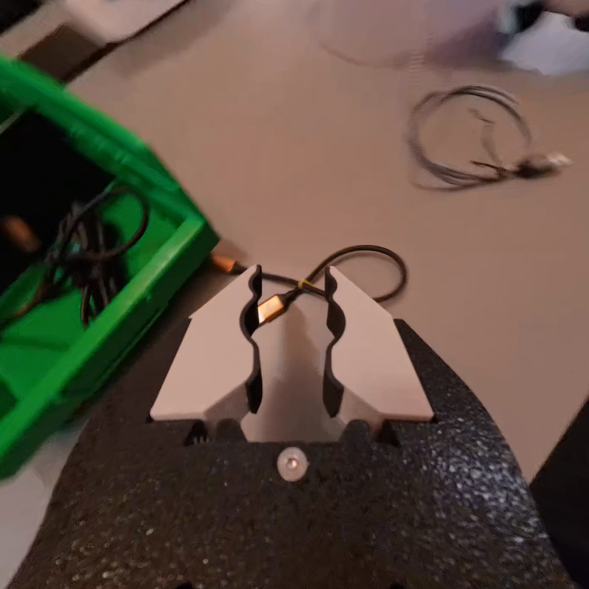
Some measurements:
What depth does the camera see the point at x=432, y=223 at, in cm? Just the number.
20.3
whats closer to the camera the point at x=198, y=575 or the point at x=196, y=103
point at x=198, y=575
When you look at this photo, can you tell me which of the two, the point at x=393, y=19 or the point at x=350, y=343, is positioned farther away from the camera that took it?
point at x=393, y=19
